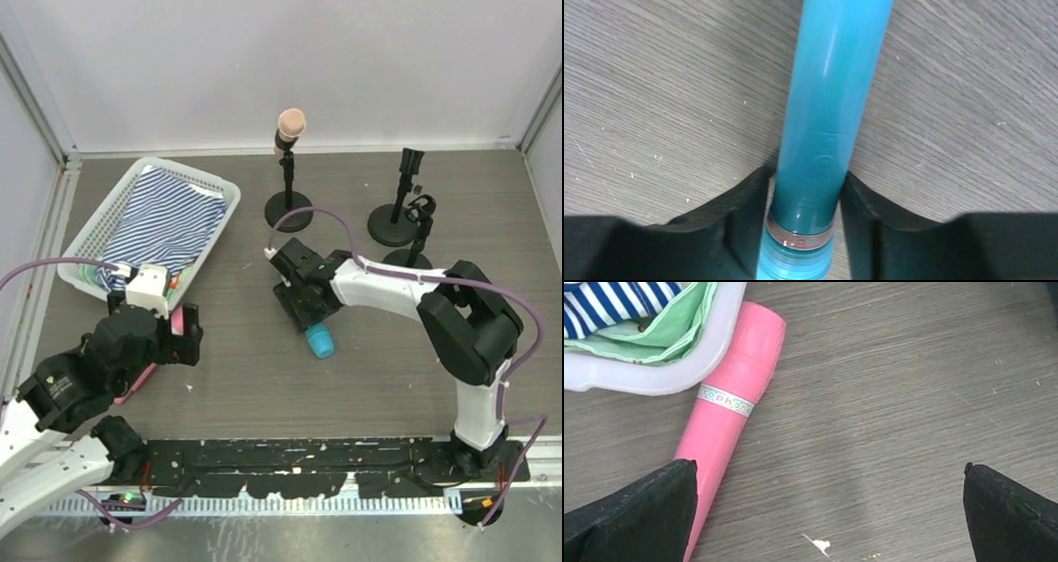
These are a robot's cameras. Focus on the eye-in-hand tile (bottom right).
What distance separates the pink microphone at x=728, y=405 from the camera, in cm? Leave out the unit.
29.8
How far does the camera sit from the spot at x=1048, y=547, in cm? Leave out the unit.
8.7
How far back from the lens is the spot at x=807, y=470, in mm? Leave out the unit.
330
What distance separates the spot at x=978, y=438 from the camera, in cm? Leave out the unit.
33.3
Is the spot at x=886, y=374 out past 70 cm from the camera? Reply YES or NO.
NO
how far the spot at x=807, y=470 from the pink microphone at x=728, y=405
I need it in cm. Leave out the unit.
7.3
